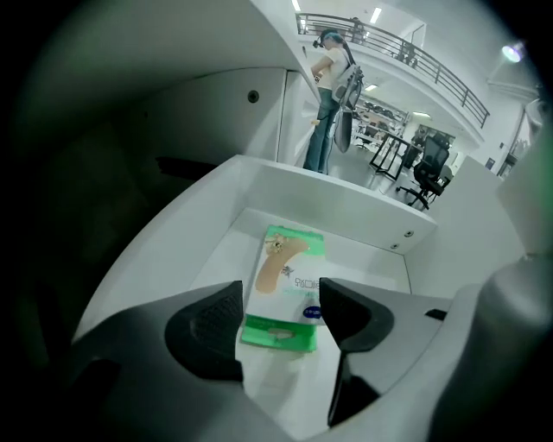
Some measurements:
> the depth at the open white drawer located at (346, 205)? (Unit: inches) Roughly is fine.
6 in
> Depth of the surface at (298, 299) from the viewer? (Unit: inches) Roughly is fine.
4 in
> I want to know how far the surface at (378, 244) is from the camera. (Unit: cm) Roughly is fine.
17 cm
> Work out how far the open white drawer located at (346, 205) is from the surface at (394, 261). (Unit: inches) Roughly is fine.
5 in
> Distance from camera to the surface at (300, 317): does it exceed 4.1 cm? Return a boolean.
true
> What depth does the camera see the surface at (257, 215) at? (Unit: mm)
193 mm
